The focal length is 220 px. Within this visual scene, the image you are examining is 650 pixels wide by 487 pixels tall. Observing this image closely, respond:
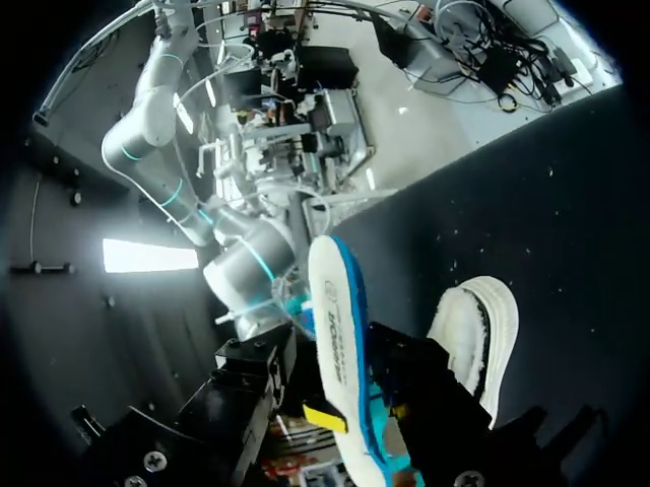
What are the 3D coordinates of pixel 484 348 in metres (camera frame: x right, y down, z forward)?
(0.124, 0.080, 0.127)

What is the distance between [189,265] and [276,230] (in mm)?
3262

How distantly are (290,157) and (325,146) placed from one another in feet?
7.143

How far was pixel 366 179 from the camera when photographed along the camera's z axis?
1.924 meters

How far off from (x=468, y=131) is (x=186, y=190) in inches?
42.57

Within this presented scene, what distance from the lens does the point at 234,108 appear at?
169.0 cm

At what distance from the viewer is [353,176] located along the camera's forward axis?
215.7 centimetres

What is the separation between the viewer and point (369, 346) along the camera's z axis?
3.89 inches

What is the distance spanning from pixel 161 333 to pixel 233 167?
2.875 m

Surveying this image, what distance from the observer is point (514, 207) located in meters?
0.127

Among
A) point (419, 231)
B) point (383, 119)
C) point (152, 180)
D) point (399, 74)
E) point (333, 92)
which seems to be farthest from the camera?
point (333, 92)

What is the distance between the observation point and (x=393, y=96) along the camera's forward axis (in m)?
1.204

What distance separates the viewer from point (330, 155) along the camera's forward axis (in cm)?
223.7

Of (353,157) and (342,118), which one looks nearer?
(342,118)

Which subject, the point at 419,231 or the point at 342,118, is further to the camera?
the point at 342,118

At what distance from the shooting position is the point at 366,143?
165.6 cm

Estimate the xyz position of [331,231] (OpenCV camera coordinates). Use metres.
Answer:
(0.001, -0.058, 0.706)

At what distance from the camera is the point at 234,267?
326 millimetres

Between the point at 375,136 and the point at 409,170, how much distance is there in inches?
20.89

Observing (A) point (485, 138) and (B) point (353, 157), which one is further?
(B) point (353, 157)

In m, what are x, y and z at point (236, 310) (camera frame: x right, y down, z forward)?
(-0.165, 0.106, 0.336)

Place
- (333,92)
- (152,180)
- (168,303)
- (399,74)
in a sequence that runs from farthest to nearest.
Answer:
(168,303) > (333,92) > (399,74) > (152,180)

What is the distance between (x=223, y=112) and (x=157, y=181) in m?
5.901
